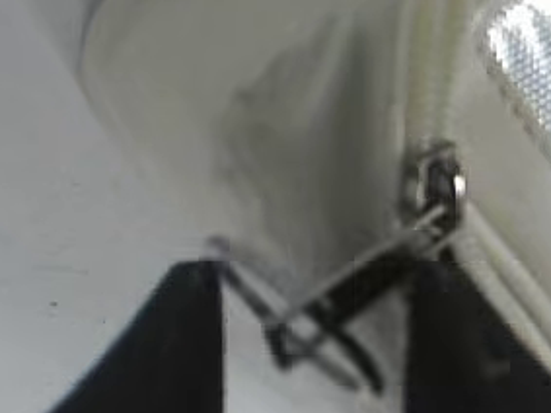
<question>From where the camera sits, does the spot at pixel (343, 131) lie nearer than the spot at pixel (74, 345)? (yes/no)</question>
<answer>Yes</answer>
<question>The spot at pixel (479, 328) and the spot at pixel (34, 382): which of them is farther from the lens?</question>
<answer>The spot at pixel (34, 382)</answer>
<question>Do you think the spot at pixel (466, 240) or the spot at pixel (195, 36) is closer to the camera?</question>
<answer>The spot at pixel (466, 240)</answer>
<question>Let me check the distance from the spot at pixel (479, 328) to the spot at pixel (343, 131). [cm] Roughly is fine.</question>
<answer>4 cm</answer>
